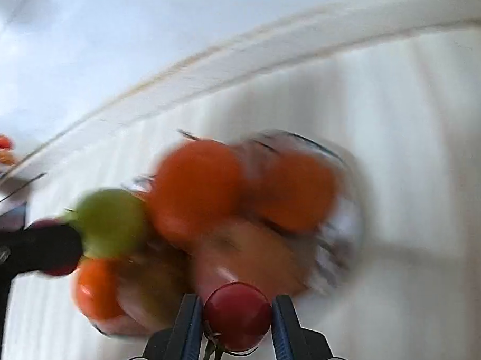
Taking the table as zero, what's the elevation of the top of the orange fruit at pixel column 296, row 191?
58 millimetres
